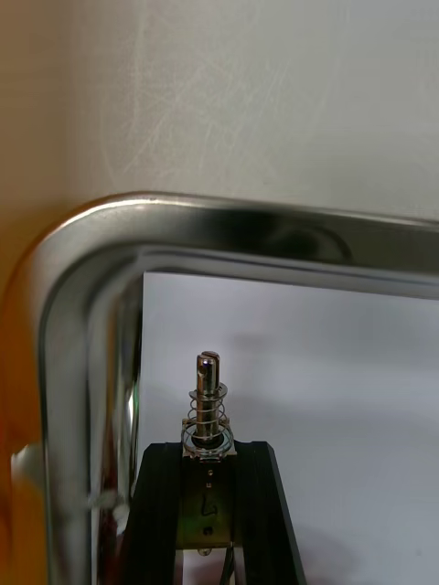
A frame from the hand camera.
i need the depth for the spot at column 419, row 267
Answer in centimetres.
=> Roughly 8.0 cm.
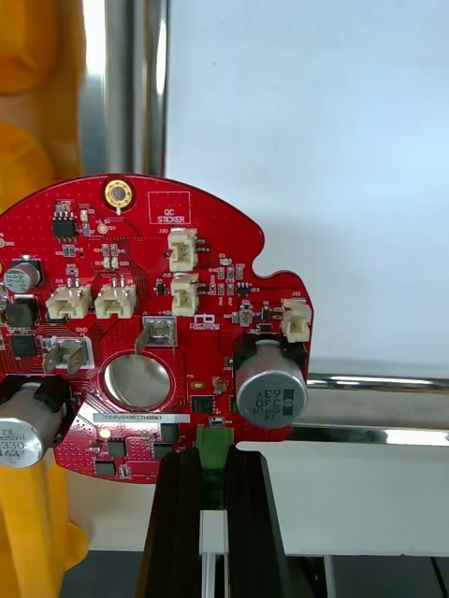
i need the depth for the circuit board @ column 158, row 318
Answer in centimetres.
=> Roughly 9.7 cm.
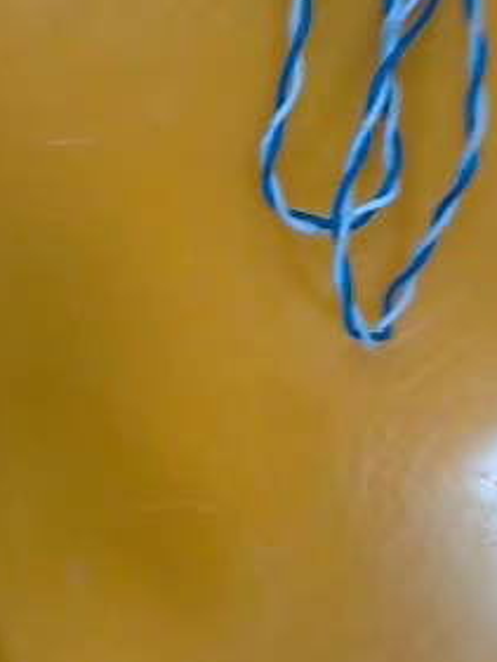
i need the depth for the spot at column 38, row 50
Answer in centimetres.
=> Roughly 12.6 cm.
